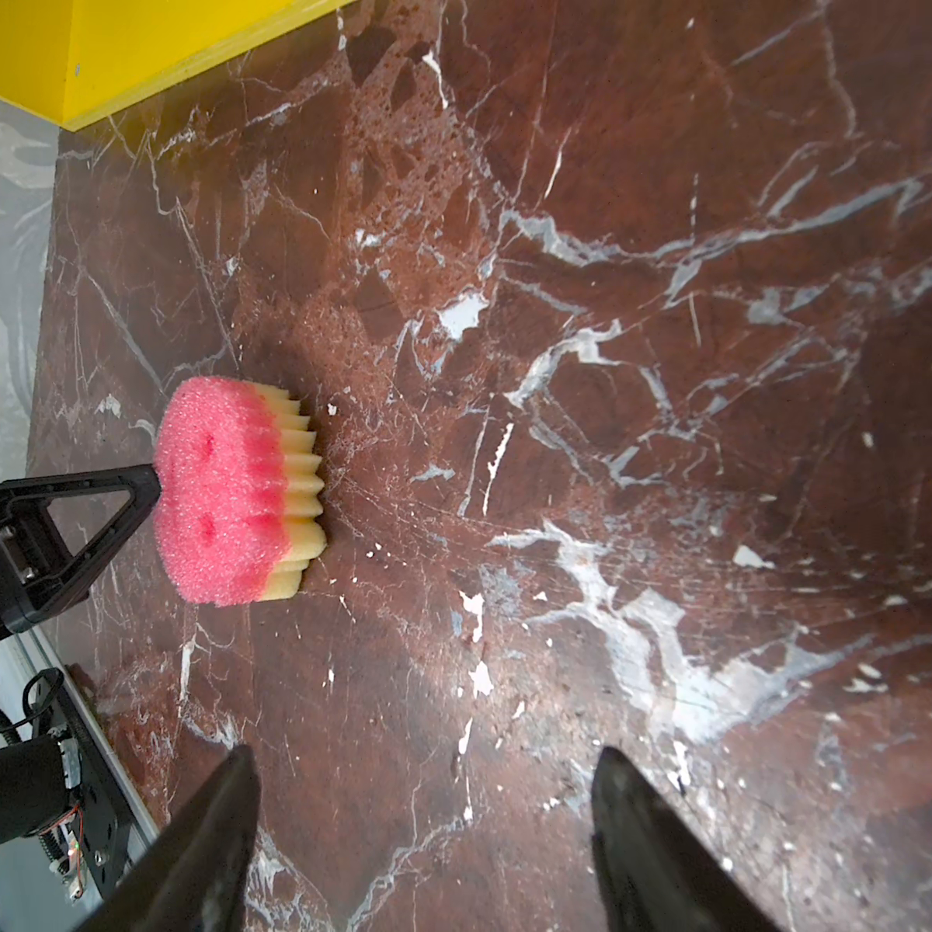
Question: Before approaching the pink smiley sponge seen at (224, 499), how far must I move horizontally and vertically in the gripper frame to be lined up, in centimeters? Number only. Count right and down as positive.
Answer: [-8.2, 2.7]

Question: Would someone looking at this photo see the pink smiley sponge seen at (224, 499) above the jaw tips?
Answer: yes

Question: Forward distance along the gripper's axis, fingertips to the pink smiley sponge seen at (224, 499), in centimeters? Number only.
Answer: 13.9

